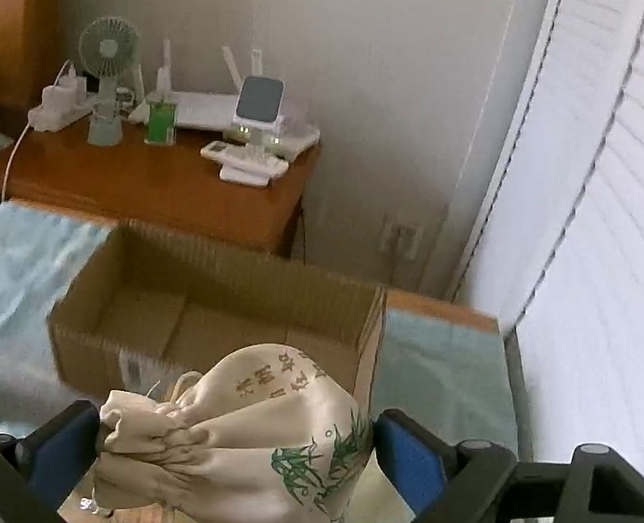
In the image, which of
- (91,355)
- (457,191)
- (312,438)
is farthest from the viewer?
(457,191)

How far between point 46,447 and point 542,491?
0.309 ft

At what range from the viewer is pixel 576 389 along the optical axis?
1.273 ft

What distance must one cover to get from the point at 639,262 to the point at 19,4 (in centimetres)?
93.5

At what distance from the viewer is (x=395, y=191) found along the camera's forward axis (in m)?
1.06

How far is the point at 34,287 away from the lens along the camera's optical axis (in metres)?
0.44

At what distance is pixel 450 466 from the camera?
0.10 metres

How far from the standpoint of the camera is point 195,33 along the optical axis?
3.097 ft

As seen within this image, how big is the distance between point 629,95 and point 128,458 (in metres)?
0.47

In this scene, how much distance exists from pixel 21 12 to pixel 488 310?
909 mm

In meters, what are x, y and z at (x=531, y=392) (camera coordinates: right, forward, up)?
(0.200, 0.473, -0.119)

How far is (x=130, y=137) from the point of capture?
855mm

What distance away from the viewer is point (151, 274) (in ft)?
1.48

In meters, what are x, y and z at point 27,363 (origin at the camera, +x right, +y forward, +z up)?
(-0.228, 0.373, -0.080)

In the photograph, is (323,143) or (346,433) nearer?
(346,433)

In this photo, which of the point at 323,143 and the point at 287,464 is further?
the point at 323,143

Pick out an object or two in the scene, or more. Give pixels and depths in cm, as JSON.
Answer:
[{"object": "small fan", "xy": [109, 89], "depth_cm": 79.2}, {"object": "wooden nightstand", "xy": [186, 183], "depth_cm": 76.2}, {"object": "cream drawstring pouch", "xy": [251, 459], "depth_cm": 11.6}, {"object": "router", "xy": [215, 104], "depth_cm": 92.9}]

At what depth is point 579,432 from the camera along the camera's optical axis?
1.179 ft
